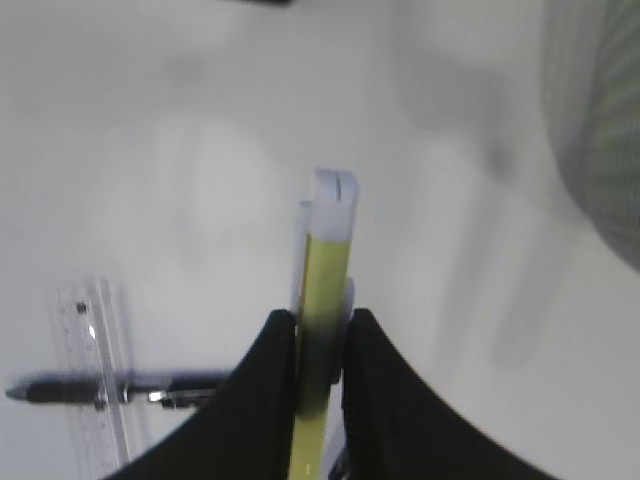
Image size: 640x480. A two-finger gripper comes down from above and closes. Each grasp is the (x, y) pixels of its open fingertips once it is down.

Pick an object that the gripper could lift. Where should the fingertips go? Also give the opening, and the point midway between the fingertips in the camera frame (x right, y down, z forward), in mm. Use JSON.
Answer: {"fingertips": [[164, 355], [177, 427]], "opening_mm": 39, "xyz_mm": [-80, 91, 263]}

